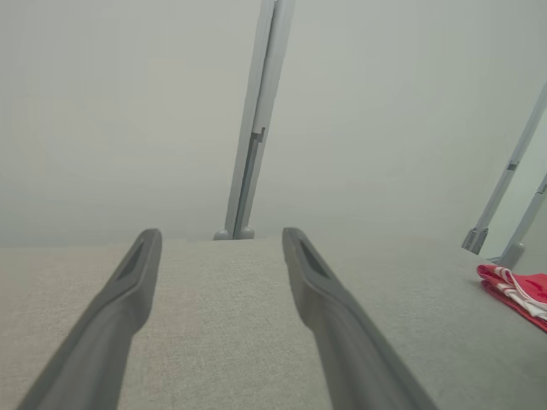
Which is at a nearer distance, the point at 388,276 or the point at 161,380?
the point at 161,380

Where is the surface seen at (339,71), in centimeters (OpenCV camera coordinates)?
(15.1, -31.2, 74.7)

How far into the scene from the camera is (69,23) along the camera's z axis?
456 millimetres

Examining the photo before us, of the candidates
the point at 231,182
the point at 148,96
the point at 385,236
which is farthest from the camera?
the point at 231,182

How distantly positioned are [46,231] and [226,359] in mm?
536

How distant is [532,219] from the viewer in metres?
1.109

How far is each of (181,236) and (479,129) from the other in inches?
36.74

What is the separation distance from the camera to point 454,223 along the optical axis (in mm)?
1149

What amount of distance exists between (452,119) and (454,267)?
577 millimetres

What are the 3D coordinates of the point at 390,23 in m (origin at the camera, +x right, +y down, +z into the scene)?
(0.271, -0.424, 0.749)

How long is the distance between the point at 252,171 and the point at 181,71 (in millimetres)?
283

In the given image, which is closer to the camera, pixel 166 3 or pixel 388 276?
pixel 388 276

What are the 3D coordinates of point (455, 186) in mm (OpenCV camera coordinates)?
(571, -61, 1072)

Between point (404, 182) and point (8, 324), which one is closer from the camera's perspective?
point (8, 324)

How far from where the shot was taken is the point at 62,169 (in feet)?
1.782

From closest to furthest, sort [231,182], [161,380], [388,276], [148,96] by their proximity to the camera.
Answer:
[161,380] < [388,276] < [148,96] < [231,182]

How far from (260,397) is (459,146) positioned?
1.008 metres

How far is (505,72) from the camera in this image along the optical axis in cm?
96.0

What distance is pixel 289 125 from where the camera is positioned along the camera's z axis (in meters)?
0.753

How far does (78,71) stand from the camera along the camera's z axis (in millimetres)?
491

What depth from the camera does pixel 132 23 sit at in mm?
504

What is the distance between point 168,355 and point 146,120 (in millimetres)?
477

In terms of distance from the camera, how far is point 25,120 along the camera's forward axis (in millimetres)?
481
